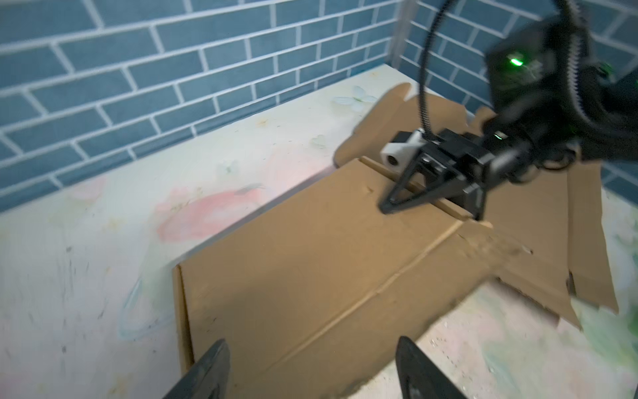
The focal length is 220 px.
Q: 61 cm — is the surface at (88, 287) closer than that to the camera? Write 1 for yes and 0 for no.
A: 1
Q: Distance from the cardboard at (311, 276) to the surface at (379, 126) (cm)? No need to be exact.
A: 42 cm.
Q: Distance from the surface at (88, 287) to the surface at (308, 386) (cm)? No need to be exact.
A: 33 cm.
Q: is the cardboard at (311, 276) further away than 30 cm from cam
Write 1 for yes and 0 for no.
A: 0
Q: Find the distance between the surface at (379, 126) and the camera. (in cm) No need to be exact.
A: 52 cm.
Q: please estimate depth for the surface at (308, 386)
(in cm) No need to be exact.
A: 16 cm.
